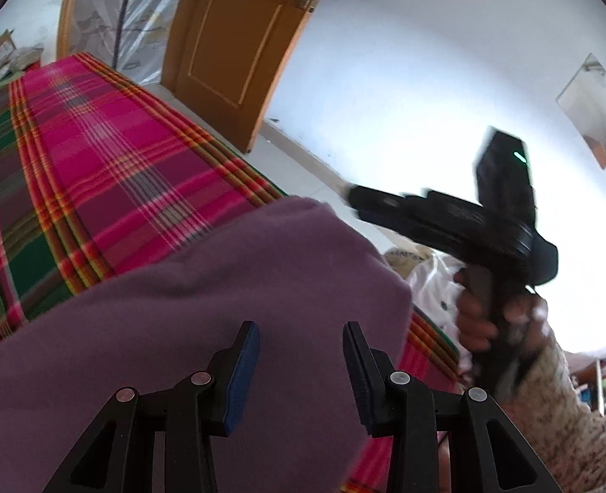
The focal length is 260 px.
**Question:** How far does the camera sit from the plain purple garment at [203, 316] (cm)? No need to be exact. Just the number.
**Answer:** 12

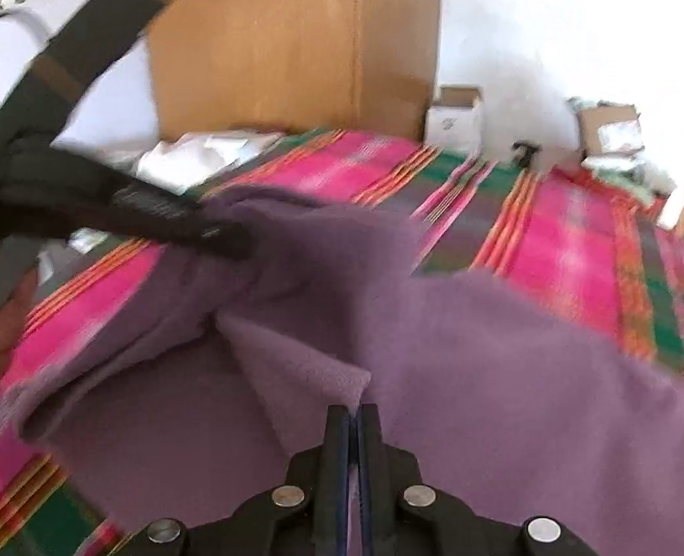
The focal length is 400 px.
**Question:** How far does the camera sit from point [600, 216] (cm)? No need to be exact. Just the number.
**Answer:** 39

